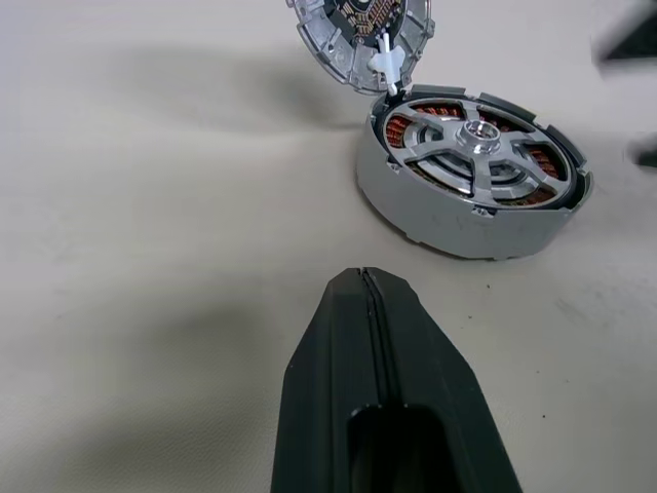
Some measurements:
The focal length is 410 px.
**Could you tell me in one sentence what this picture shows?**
A dark gripper points toward an opened round grey motor with visible wire windings, its circuit-board side tilted up behind it, on a pale surface.

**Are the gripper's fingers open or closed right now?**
The gripper is closed, with its fingers pressed together.

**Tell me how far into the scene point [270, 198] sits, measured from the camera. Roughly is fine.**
17 cm

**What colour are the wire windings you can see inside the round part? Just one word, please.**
Copper

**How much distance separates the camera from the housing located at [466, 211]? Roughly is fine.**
15 cm

